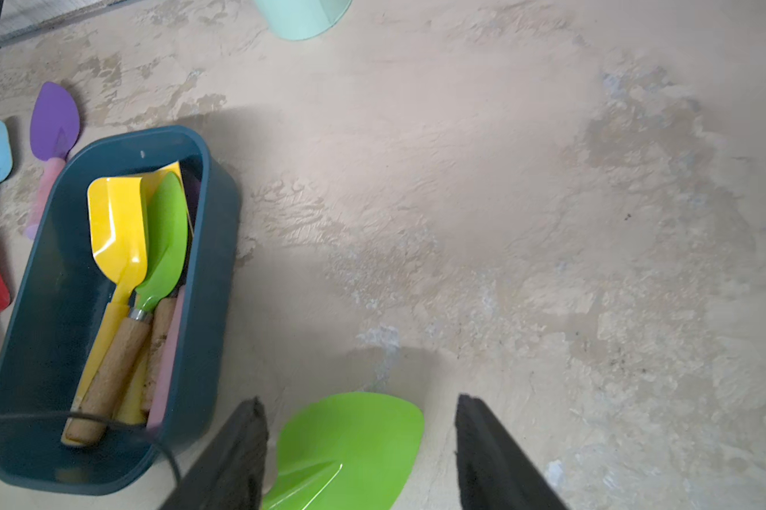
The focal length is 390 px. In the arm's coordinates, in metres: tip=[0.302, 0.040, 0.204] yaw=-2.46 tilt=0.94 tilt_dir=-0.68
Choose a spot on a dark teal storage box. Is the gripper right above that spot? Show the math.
Dark teal storage box: pixel (63, 296)
Spot straight below the gripper: (435, 411)
Offset right in the image ~ -0.315 m
Offset up in the image ~ 0.079 m
Image right, in the arm's axes = (cos(yaw), sin(yaw)) = (cos(-2.46), sin(-2.46)) = (-0.777, -0.630)
Image up, in the arm's axes = (-sin(yaw), cos(yaw)) = (0.630, -0.777)
Move = offset right * image right + offset up * image up = -0.315 * (-0.777, -0.630) + 0.079 * (0.630, -0.777) = (0.295, 0.137) m
Goal = tip + move = (0.302, 0.040) + (0.295, 0.137) = (0.597, 0.177) m
Length of the move = sqrt(0.295**2 + 0.137**2) = 0.325 m
Lined up (within 0.02 m)? 0.325 >= 0.02, so no
